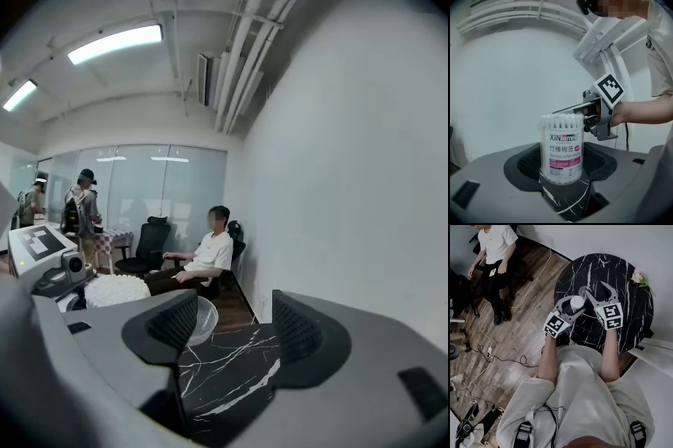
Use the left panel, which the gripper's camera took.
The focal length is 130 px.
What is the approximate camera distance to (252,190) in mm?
1785

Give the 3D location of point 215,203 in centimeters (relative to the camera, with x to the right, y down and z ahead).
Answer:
(-16.4, -40.2, 256.6)

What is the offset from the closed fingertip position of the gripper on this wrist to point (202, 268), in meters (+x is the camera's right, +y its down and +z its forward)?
(-0.228, 0.409, 1.237)

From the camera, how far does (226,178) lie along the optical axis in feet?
8.36

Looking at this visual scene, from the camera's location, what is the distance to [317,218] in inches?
25.00

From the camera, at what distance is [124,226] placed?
2315mm

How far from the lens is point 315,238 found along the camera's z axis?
0.64 metres

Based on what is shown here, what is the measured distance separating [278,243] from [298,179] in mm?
522

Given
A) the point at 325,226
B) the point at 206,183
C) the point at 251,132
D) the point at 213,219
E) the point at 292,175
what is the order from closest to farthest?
the point at 325,226 → the point at 292,175 → the point at 213,219 → the point at 251,132 → the point at 206,183

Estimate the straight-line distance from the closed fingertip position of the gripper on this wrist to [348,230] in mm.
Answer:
634

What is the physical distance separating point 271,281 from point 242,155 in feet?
7.79

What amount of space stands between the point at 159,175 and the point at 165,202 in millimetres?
545

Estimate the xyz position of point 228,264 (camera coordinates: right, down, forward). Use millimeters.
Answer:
(37, 406, 1282)

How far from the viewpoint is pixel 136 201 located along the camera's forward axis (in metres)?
2.32

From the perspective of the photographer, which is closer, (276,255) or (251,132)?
(276,255)

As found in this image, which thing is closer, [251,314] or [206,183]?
[251,314]

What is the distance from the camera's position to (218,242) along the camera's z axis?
133.5cm

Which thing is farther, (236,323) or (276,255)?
(236,323)

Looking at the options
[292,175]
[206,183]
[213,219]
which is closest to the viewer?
[292,175]

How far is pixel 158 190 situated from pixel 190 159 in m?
0.85

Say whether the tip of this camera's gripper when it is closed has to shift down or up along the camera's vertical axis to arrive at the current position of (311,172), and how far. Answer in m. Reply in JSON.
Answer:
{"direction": "up", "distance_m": 0.381}

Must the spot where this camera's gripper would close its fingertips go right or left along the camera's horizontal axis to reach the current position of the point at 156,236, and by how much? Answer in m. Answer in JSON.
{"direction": "left", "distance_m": 1.101}

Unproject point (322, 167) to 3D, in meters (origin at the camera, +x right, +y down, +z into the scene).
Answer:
(0.548, -0.322, 0.599)

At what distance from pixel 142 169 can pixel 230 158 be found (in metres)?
1.75

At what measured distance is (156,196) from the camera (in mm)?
2381

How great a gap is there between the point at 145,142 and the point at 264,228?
2792 millimetres

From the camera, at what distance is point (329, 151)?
0.54 m
